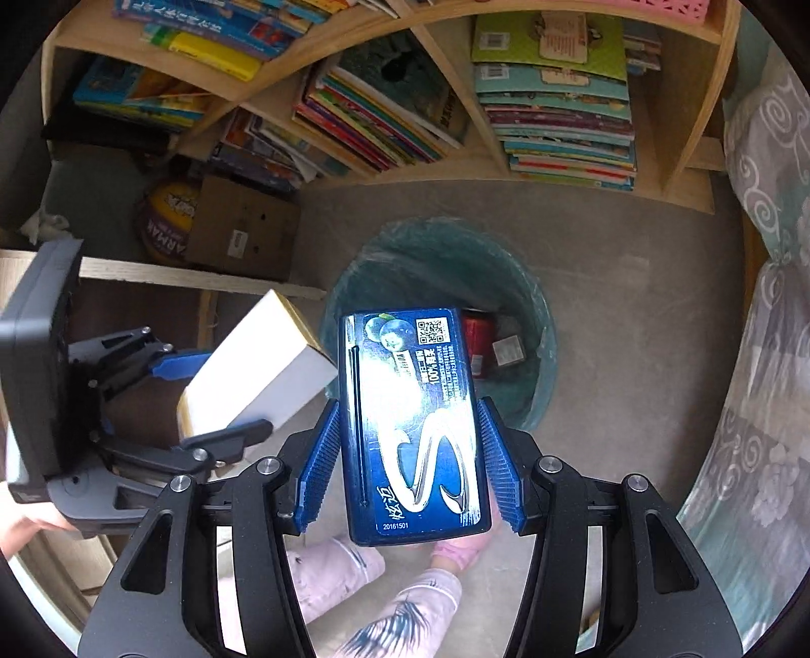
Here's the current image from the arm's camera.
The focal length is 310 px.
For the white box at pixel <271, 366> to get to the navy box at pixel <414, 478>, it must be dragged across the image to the right.
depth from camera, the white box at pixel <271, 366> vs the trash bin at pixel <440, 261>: closer
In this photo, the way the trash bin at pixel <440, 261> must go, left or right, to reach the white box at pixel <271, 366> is left.
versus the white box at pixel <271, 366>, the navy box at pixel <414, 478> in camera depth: closer
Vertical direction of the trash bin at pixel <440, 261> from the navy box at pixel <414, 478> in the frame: up
